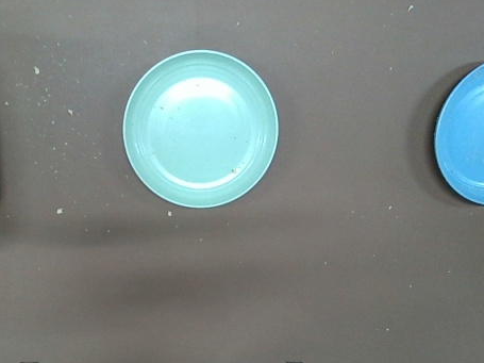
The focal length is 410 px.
> How far back from the lens is the green plate at <201, 119>? Roughly is fine.
Along the camera's viewing axis, the green plate at <201, 119> is 542 mm out.
> Before the grasp: does the green plate at <201, 119> fit within a 270 mm grip aperture? (yes/no)
Yes
